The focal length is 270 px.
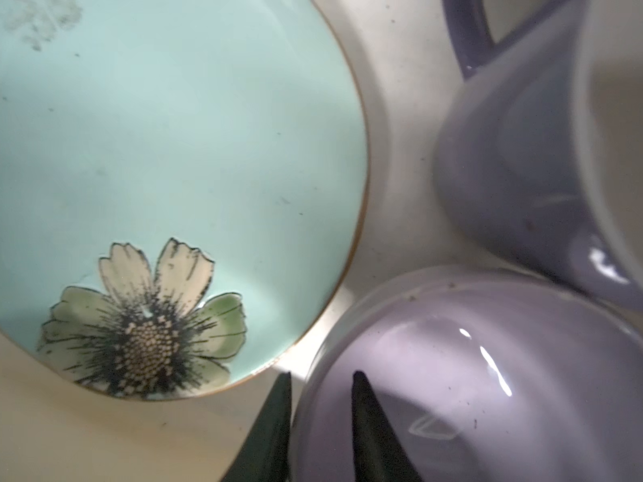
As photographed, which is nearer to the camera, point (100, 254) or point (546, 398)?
point (546, 398)

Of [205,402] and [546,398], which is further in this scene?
[205,402]

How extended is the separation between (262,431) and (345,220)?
8.0cm

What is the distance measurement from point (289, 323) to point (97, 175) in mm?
114

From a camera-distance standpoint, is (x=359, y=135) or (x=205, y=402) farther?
(x=205, y=402)

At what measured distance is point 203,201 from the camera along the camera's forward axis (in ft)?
0.42

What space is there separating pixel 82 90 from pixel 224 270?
10.6 cm

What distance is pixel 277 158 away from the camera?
122 mm

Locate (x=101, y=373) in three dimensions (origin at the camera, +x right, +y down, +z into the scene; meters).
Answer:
(-0.109, 0.061, 0.136)

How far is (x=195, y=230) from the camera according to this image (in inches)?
5.08

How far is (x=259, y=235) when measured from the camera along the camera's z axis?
0.416ft

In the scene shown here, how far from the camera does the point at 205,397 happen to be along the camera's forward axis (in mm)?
146

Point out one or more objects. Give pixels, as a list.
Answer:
- lavender mug [514,166]

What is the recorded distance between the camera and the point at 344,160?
0.12 meters

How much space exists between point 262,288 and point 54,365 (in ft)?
0.36

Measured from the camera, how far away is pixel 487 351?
0.12m

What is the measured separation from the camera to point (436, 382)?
0.427ft

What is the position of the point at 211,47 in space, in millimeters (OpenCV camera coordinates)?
(-49, -82, 120)
